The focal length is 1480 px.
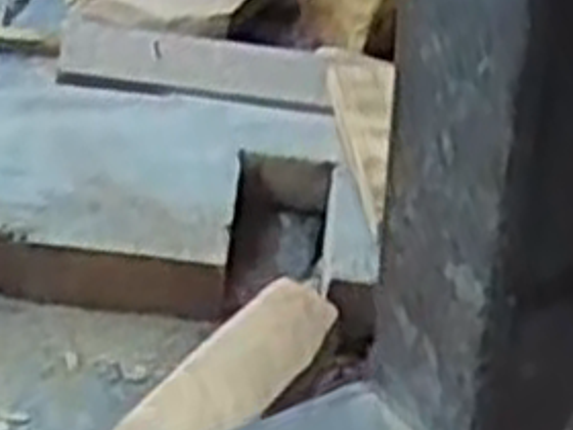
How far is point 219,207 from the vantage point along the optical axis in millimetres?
699

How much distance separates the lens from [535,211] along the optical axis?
0.538 feet

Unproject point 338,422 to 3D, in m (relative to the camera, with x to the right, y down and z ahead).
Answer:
(0.007, 0.027, 0.193)

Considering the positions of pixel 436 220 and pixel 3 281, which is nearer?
pixel 436 220

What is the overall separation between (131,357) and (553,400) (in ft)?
1.64

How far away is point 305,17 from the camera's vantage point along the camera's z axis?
33.53 inches

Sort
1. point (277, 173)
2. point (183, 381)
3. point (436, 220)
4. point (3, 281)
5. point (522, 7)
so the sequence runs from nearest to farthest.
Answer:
point (522, 7)
point (436, 220)
point (183, 381)
point (3, 281)
point (277, 173)

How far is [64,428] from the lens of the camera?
0.64m

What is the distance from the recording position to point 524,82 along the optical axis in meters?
0.15

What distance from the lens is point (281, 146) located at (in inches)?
29.55

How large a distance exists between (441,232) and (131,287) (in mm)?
515

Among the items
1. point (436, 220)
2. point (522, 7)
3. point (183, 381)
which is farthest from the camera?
point (183, 381)

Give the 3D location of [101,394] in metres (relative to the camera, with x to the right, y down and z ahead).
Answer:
(-0.081, 0.079, 0.652)

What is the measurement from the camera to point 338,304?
671 millimetres

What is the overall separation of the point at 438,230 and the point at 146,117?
0.59 m

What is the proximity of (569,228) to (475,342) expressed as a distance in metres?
0.02

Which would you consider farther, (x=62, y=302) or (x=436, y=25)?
(x=62, y=302)

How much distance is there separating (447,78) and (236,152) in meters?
0.57

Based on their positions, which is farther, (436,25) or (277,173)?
(277,173)

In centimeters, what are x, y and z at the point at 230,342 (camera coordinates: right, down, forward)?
(-2.4, 5.4, 62.9)

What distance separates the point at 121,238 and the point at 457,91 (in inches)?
20.61

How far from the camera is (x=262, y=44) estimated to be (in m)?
0.84

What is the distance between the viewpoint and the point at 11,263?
0.67 meters
